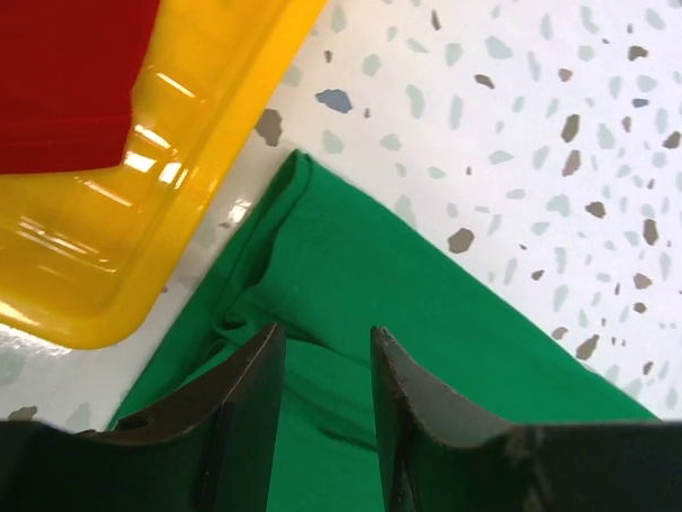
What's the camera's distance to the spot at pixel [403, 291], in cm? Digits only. 25.1
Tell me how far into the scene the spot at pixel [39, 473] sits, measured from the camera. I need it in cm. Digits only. 3.5
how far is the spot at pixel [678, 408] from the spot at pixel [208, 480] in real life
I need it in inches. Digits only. 17.0
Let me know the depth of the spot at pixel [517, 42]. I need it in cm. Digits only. 26.4
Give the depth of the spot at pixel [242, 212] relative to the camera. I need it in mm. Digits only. 216
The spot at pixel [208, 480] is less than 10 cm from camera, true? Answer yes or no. yes
